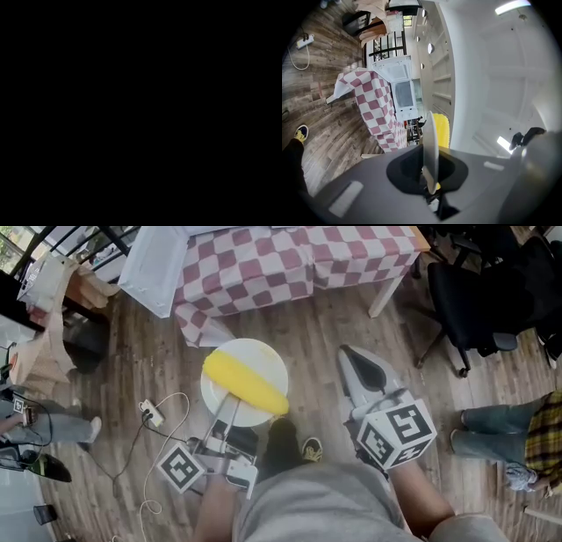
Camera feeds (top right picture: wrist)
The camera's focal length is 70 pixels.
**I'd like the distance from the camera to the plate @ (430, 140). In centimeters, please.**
9.2cm.

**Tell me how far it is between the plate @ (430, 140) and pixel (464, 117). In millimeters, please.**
2437mm.

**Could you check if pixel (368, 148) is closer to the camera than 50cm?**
Nope.

